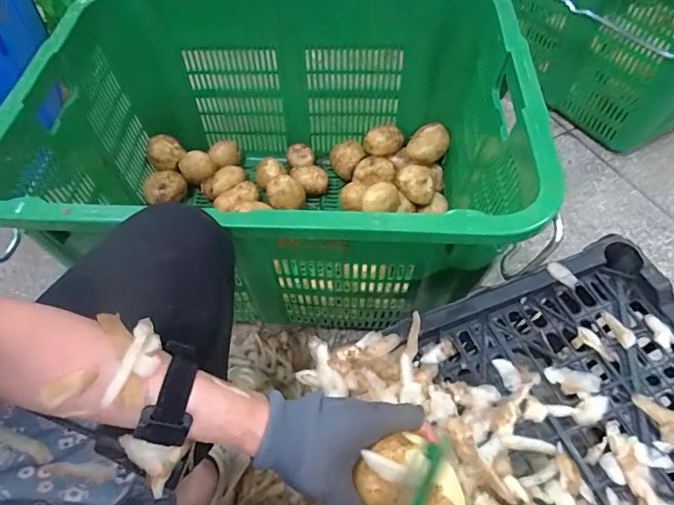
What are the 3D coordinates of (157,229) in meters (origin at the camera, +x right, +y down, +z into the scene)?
(-0.159, -0.021, 0.392)

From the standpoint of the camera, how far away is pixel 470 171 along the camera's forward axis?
78.4 cm

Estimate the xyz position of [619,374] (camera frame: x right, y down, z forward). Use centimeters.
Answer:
(27.0, 11.6, 46.4)

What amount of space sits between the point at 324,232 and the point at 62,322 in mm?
249

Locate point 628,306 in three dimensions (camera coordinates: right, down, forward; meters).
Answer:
(0.303, 0.055, 0.505)

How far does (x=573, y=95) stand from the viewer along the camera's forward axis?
101.9 centimetres

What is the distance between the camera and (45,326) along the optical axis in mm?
301

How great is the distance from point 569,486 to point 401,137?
26.54 inches

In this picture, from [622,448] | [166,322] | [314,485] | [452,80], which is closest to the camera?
[314,485]

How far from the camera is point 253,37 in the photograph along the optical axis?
856 millimetres

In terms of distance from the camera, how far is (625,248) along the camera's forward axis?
0.53 m

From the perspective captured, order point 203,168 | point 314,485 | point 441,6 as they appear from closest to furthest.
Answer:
1. point 314,485
2. point 441,6
3. point 203,168

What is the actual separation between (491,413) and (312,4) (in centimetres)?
68.5

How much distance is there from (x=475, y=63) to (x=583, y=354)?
52.4cm

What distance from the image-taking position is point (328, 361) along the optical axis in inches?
17.41

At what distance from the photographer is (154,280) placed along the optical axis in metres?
0.36

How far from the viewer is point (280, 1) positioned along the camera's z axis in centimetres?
76.4

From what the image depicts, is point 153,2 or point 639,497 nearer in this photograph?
point 639,497

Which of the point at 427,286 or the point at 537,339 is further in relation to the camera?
the point at 427,286

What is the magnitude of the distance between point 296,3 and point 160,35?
0.880 ft

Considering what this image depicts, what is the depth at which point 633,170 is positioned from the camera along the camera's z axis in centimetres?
98.9

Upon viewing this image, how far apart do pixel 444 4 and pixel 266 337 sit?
2.022 ft
